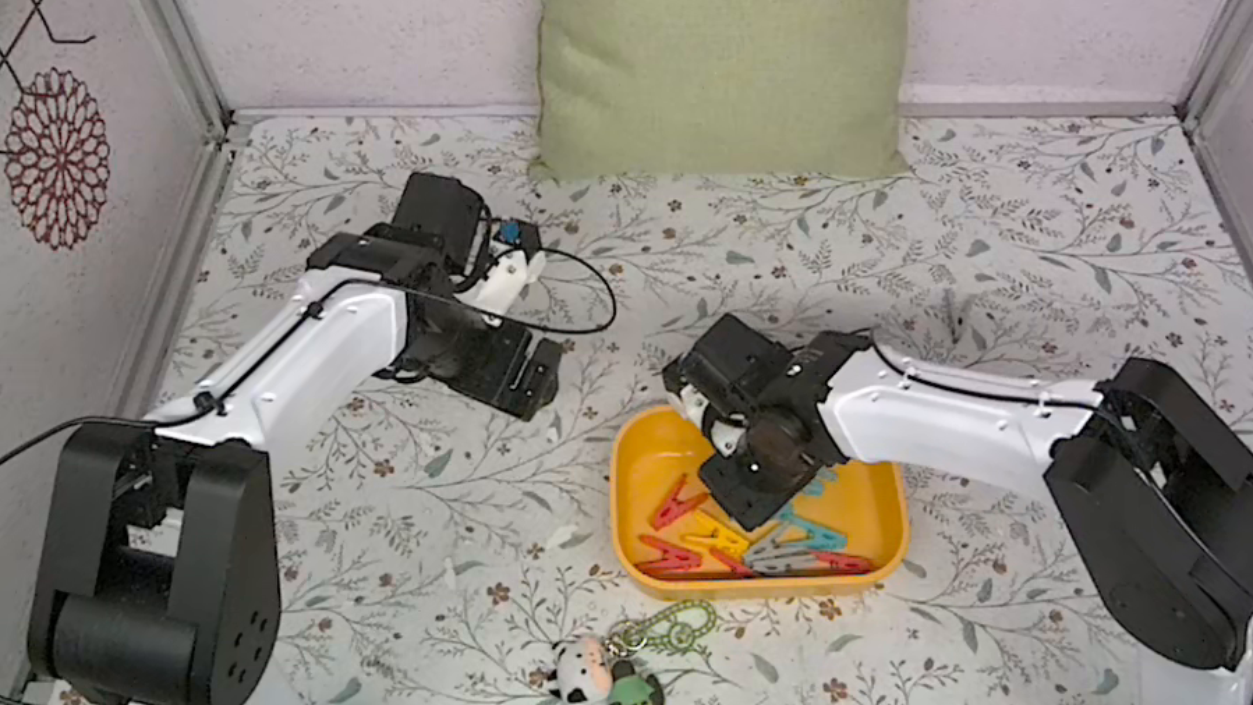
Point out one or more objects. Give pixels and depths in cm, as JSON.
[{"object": "cow plush keychain", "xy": [577, 670], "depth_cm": 81.7}, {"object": "green square pillow", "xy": [678, 42], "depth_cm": 102.7}, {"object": "green toy keychain with chain", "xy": [636, 698], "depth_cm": 80.8}]
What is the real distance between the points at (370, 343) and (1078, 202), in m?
0.842
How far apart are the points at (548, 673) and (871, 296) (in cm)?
48.8
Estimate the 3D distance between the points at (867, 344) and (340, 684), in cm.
51.4
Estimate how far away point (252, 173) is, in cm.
118.8
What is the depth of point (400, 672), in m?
0.838
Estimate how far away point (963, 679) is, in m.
0.836
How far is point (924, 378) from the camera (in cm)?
62.3
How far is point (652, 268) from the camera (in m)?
1.098
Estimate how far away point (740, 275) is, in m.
1.097
